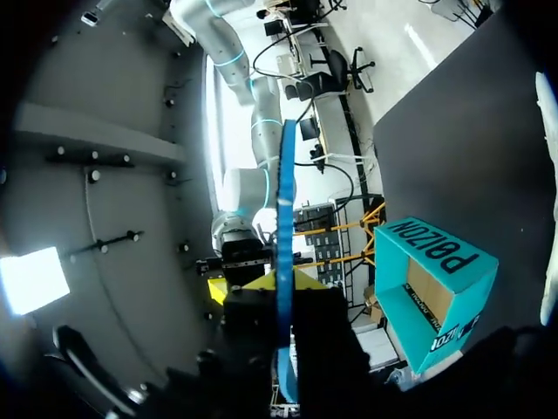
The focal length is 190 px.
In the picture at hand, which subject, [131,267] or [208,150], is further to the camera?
[208,150]

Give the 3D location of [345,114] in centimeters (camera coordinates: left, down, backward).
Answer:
(-112.6, -162.2, -288.9)

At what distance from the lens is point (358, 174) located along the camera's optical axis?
9.692ft

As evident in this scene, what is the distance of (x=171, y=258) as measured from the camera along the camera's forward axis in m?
2.554

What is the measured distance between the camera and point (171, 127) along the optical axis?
286.6 centimetres

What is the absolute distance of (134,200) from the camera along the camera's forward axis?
201.3 centimetres

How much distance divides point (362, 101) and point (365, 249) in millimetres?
2188

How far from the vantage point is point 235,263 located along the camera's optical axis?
0.813ft

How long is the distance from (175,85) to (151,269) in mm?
3571

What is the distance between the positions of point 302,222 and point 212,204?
150.1 cm

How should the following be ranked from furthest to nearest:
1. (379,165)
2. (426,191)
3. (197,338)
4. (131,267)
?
(197,338) → (131,267) → (379,165) → (426,191)

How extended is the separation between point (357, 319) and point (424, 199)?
3277mm

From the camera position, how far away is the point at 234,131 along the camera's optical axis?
3056mm

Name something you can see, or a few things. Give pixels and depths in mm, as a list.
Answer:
- insole (284, 226): 81 mm

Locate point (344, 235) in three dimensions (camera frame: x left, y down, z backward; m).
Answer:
(-1.045, 0.511, -2.963)

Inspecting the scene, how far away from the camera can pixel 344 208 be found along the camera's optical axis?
302.2cm

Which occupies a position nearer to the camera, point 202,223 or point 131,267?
point 131,267

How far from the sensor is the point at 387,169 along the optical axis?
678 millimetres
